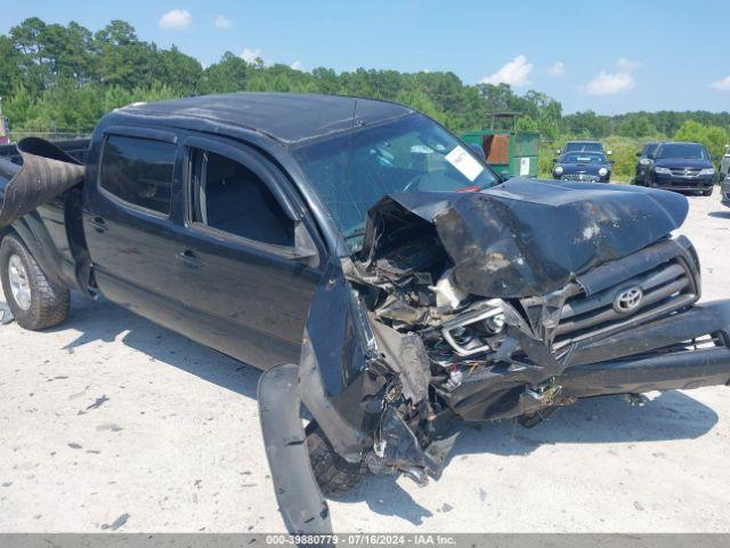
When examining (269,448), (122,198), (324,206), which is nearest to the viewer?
(269,448)

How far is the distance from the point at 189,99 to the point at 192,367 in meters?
2.02

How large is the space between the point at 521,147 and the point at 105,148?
46.6 ft

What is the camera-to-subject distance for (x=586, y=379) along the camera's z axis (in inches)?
118

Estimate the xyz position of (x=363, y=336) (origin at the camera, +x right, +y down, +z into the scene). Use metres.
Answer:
(-0.01, 0.27, 2.78)

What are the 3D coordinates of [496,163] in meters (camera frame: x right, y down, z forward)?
(3.48, -2.90, 16.78)

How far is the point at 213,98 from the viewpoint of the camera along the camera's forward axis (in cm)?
466

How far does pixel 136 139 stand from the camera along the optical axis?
4.34 m

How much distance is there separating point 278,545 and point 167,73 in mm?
83029

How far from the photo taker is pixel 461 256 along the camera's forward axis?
2.92 meters

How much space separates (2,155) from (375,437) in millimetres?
5149

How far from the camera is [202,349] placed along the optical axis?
200 inches

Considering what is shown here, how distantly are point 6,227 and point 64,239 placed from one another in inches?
40.0

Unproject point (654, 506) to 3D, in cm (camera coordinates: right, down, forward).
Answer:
(140, 113, 309)

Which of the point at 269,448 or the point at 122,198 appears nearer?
the point at 269,448

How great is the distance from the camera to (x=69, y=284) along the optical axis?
5.05 metres

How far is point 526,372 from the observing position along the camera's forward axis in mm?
2771

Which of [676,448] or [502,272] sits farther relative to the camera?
[676,448]

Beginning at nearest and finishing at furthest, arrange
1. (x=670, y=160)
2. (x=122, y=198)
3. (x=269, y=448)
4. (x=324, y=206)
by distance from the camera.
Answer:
(x=269, y=448), (x=324, y=206), (x=122, y=198), (x=670, y=160)

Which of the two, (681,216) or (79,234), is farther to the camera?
(79,234)

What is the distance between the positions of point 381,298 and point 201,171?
153 cm

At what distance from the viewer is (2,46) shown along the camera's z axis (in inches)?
3014

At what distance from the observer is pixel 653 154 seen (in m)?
17.9
